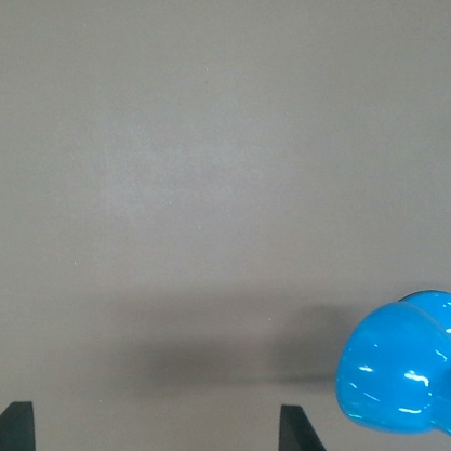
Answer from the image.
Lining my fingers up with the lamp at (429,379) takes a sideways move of 189 millimeters right.
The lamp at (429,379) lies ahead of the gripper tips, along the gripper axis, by 136 millimeters.
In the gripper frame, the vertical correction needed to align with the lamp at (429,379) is 43 millimeters down.
